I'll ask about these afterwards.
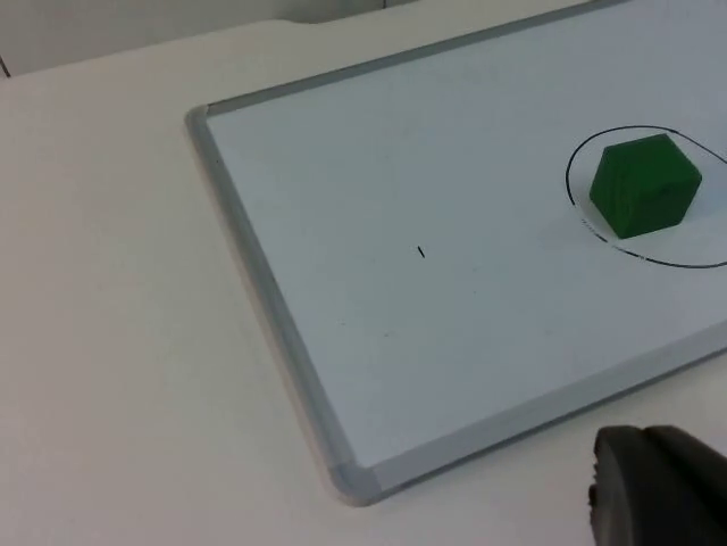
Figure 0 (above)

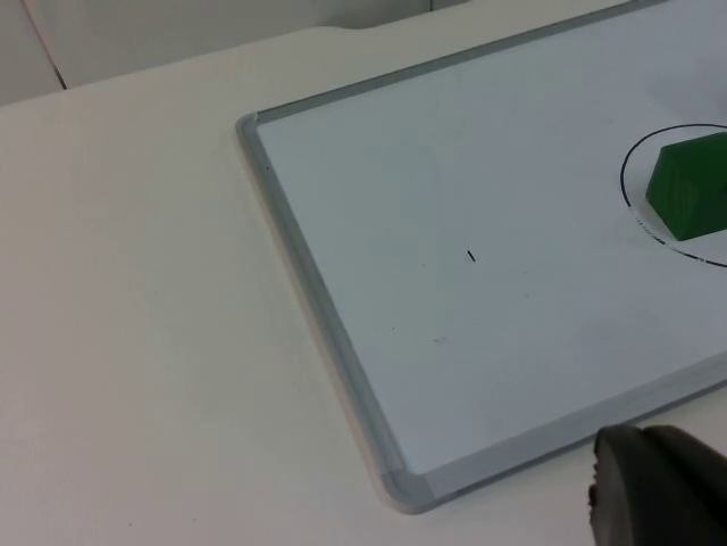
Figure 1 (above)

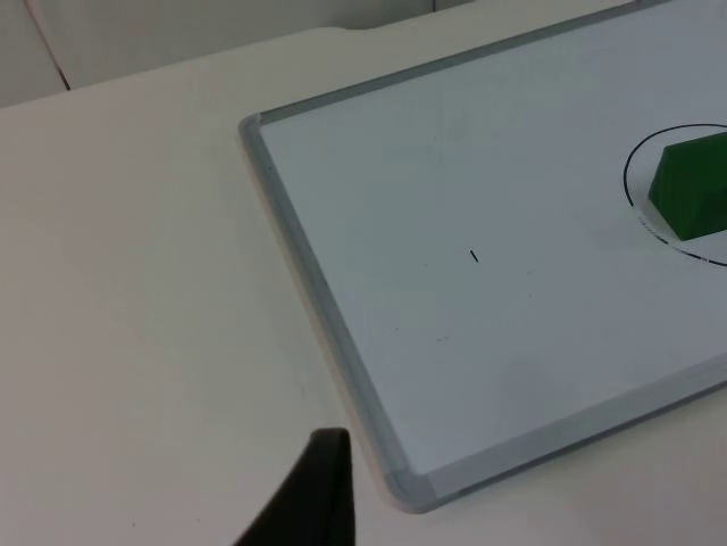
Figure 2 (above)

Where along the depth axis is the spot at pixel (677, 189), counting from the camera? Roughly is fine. about 48 cm
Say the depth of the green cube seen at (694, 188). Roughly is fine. about 47 cm
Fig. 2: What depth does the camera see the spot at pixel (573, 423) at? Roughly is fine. about 41 cm
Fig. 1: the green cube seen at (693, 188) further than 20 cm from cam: yes
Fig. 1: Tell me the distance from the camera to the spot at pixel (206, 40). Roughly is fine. about 70 cm
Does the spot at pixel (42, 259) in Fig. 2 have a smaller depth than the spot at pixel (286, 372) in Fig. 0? no
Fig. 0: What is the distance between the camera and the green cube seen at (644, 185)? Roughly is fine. about 48 cm
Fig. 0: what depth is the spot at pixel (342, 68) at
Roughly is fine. about 65 cm
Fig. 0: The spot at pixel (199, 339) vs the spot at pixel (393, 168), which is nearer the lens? the spot at pixel (199, 339)
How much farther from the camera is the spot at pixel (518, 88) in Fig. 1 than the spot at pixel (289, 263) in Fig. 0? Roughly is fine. 12 cm
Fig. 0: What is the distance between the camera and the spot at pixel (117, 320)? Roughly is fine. about 48 cm
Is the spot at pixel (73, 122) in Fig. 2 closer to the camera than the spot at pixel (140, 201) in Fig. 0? no
